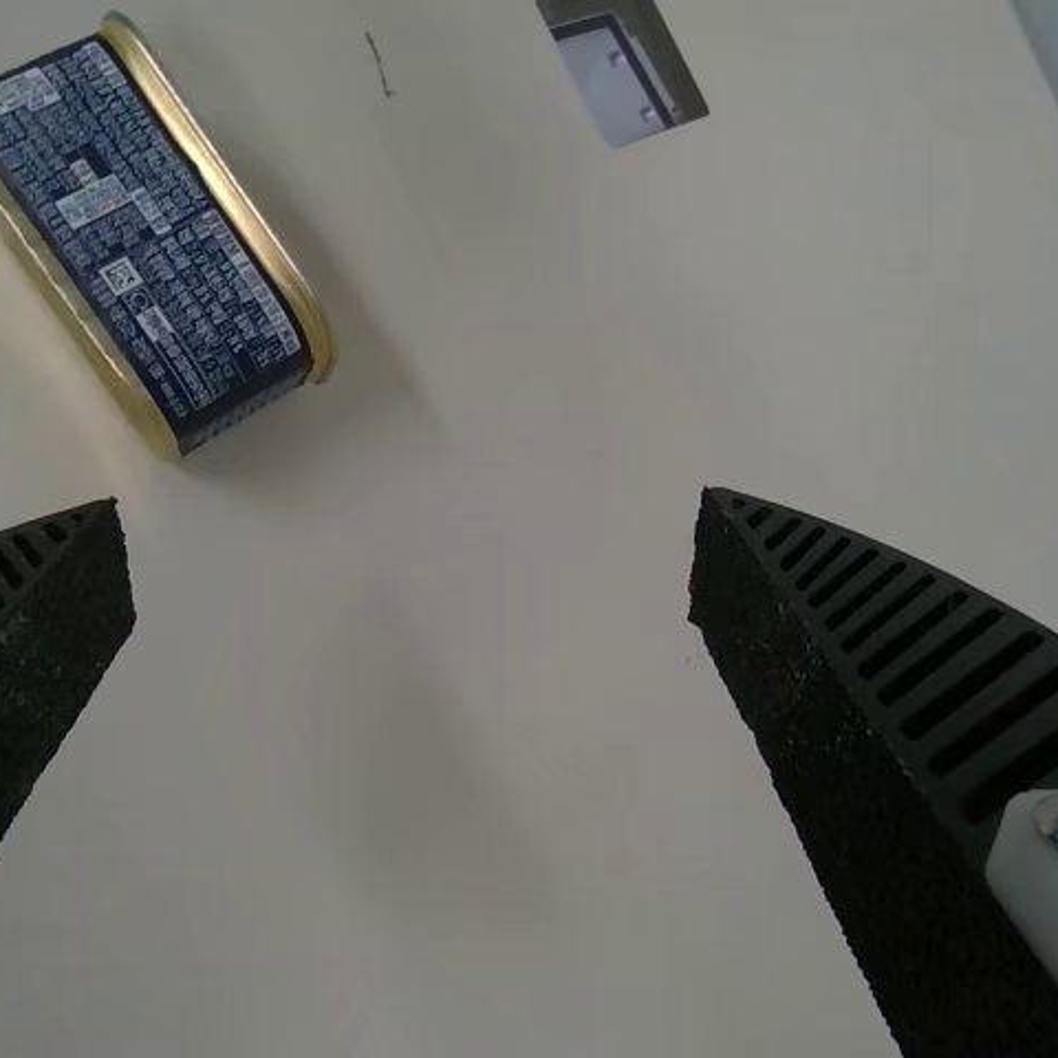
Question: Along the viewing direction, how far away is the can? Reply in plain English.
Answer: I'd estimate 199 mm.

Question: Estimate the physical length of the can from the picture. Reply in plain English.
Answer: My estimate is 93 mm.

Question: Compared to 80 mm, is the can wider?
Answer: No.

